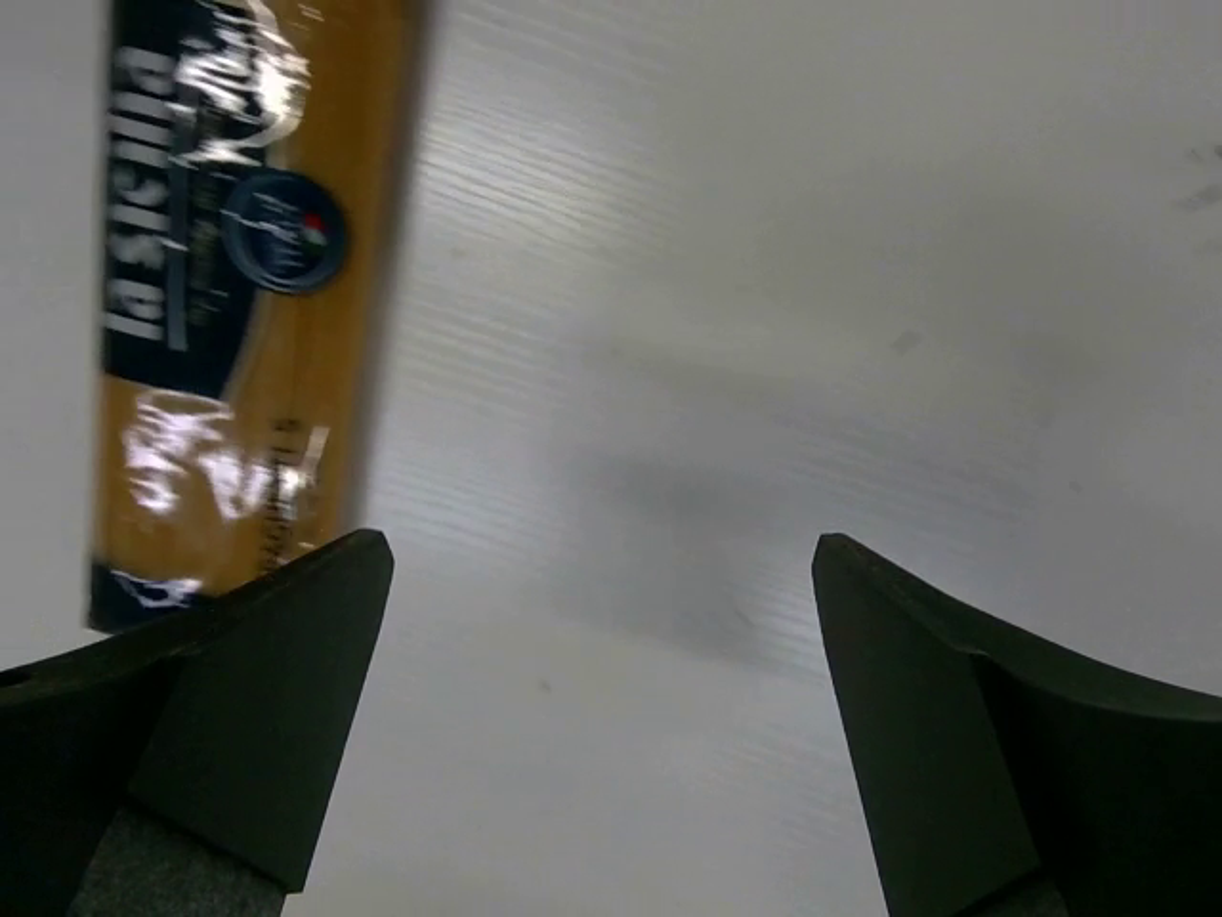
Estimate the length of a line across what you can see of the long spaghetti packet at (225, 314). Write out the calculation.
Actual span ≈ 7.5 cm
Edges: (103, 310), (370, 320)
Apparent span = √((370 - 103)² + (320 - 310)²) = 267 px
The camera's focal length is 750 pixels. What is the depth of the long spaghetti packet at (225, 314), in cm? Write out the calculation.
Distance from the camera = focal length · actual span / apparent span = 750 · 7.5 / 267 = 21.1 cm
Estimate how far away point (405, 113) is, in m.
0.207
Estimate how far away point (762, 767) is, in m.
0.255
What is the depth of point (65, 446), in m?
0.249
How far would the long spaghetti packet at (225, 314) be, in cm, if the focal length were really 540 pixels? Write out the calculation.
Distance from the camera = focal length · actual span / apparent span = 540 · 7.5 / 267 = 15.2 cm
